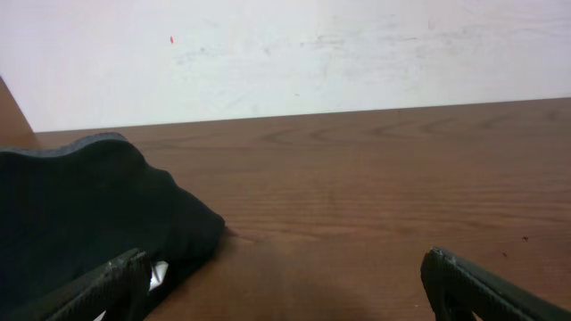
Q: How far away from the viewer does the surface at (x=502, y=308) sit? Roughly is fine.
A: About 6 cm.
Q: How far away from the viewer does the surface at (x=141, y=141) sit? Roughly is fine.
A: About 55 cm.
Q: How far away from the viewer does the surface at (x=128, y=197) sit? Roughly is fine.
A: About 22 cm.
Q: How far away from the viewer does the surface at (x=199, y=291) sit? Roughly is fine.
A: About 27 cm.
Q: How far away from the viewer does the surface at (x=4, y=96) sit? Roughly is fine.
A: About 58 cm.
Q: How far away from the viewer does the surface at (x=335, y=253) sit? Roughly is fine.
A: About 30 cm.
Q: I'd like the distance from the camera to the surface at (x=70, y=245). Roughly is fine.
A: Looks like 19 cm.
